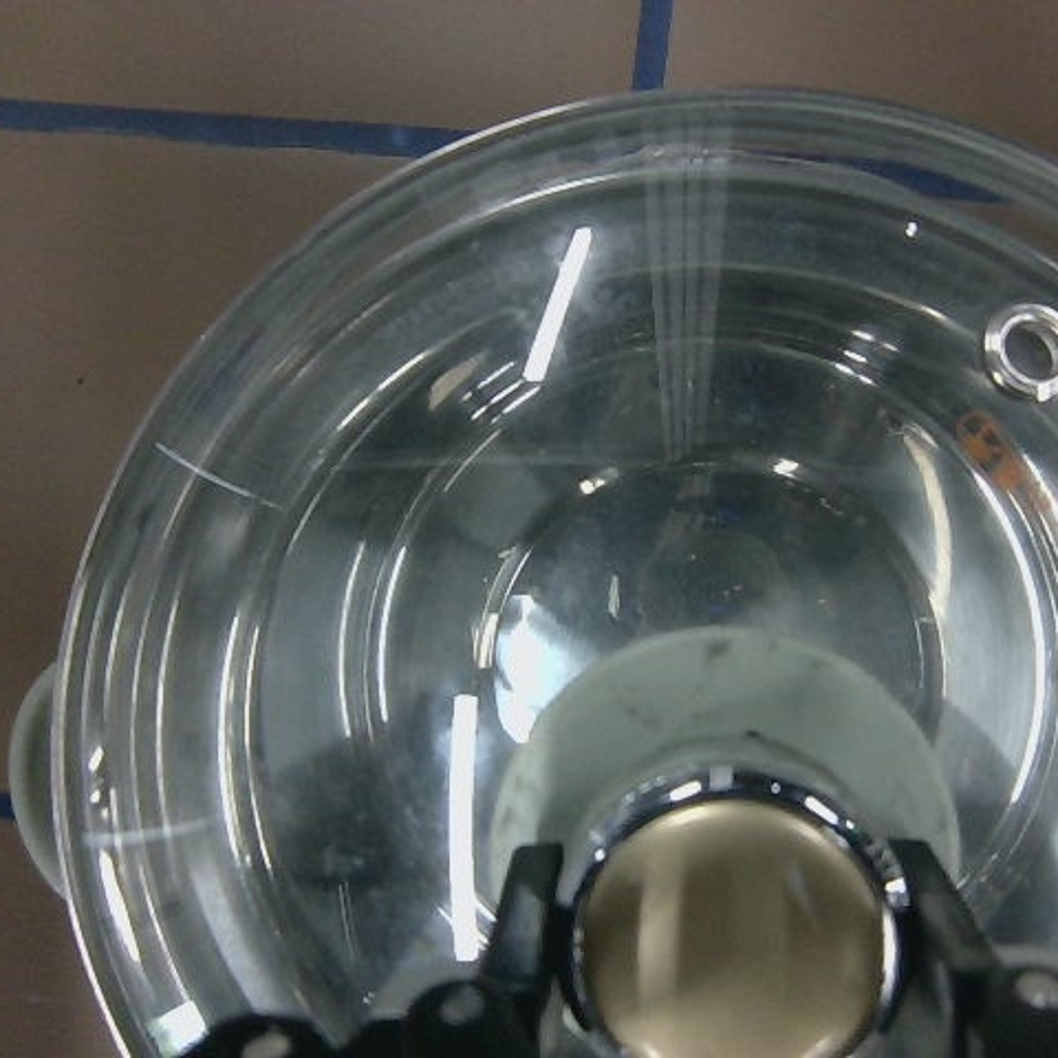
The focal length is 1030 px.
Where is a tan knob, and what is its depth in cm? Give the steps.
Pixel: (730, 920)
Edge pixels: (583, 929), (882, 929)
Apparent span = 882 - 583 = 299 px
True span: about 3.7 cm
Depth = focal length * true span / apparent span = 1030 * 3.7 / 299 = 12.7 cm
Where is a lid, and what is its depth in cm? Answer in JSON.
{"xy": [378, 452], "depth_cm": 22.8}
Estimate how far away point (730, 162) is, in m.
0.188
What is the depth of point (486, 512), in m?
0.268
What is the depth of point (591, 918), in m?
0.127
